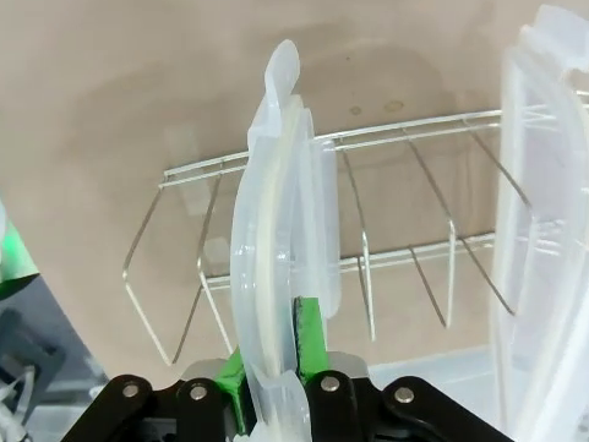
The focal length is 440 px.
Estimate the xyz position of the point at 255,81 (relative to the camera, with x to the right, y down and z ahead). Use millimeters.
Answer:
(-22, -80, 247)

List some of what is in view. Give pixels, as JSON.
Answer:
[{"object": "wire rack", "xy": [397, 257]}]

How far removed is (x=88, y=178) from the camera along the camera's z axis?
0.278 m

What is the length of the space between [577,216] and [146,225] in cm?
26.1

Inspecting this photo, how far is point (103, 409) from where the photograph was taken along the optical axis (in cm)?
9.7

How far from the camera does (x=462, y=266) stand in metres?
0.312

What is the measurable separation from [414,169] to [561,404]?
0.555 ft

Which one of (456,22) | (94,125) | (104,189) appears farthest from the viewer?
(104,189)

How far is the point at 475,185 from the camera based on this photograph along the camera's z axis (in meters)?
0.277

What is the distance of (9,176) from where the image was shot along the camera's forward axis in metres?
0.276

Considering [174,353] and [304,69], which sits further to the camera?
[174,353]

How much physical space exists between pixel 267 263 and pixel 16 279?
514 millimetres

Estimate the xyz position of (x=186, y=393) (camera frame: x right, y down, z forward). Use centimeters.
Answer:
(-2.7, 4.2, 10.2)

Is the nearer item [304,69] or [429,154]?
[304,69]

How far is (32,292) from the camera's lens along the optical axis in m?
1.476

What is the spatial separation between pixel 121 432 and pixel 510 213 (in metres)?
0.240

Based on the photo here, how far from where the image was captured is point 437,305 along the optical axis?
0.331 m

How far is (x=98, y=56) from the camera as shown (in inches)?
9.35
